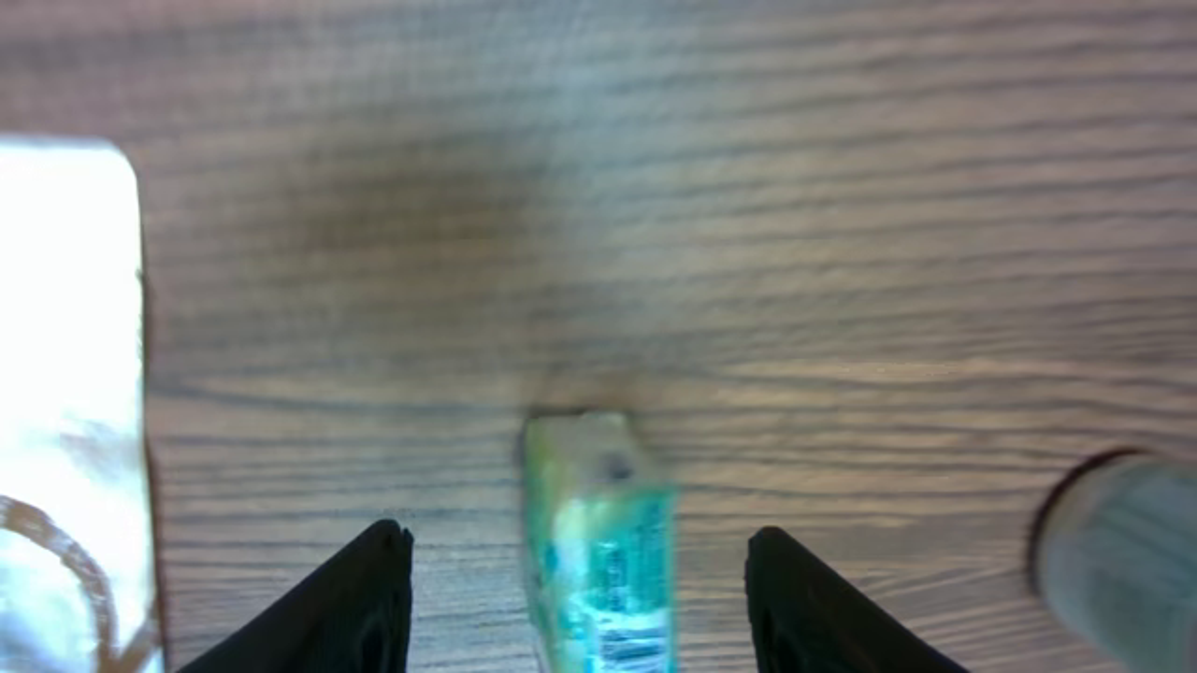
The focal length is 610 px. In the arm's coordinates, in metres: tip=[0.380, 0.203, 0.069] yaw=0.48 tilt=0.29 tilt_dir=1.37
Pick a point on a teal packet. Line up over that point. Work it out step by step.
Teal packet: pixel (601, 492)
Spot straight below the gripper: (563, 470)
Error right in the picture ≈ 0.007 m
Error up in the picture ≈ -0.002 m
Picture right, in the arm's axes = (cos(yaw), sin(yaw)) = (cos(0.48), sin(0.48)) = (0.887, 0.462)
Picture up, in the arm's axes = (-sin(yaw), cos(yaw)) = (-0.462, 0.887)
Move = error right × picture right + error up × picture up = 0.007 × (0.887, 0.462) + (-0.002) × (-0.462, 0.887) = (0.007, 0.001) m
New position = tip + move = (0.380, 0.203) + (0.007, 0.001) = (0.387, 0.204) m
Length of the move = √(0.007² + 0.001²) = 0.007 m
Lined up already (within 0.02 m)? 0.007 < 0.02, so yes
